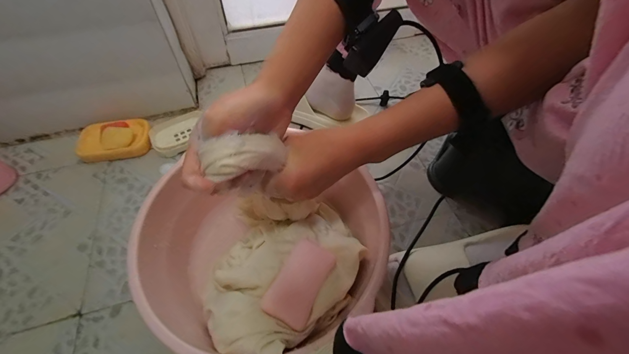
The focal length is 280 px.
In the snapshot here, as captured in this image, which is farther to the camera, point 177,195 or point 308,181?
point 177,195

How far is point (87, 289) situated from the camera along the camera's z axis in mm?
423

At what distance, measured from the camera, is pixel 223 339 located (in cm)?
27.4

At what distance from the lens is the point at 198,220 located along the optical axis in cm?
43.9

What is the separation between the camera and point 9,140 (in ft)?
1.894

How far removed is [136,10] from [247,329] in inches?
20.92

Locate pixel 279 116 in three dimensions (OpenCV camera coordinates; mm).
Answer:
(-33, -57, 263)

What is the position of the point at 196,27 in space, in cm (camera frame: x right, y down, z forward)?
(-25.9, -32.7, 61.6)

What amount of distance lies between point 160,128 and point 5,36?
0.804 feet

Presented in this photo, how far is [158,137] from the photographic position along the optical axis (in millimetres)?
583

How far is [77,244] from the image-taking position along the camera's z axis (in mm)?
464

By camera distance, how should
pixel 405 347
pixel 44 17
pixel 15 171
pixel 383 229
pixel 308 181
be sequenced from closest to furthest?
pixel 405 347, pixel 308 181, pixel 383 229, pixel 44 17, pixel 15 171

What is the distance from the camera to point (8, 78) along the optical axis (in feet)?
1.555

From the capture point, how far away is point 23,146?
0.570 m

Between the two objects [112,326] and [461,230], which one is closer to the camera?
[112,326]

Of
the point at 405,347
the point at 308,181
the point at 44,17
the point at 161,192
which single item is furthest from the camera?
the point at 44,17

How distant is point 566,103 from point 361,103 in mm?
494

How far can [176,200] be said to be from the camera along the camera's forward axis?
40.0cm

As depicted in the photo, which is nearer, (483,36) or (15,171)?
(483,36)

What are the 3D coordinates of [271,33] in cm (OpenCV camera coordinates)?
(-10.4, -34.9, 68.4)

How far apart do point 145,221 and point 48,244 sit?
0.262 metres

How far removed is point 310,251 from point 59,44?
21.21 inches

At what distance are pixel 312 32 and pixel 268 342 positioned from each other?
289 mm
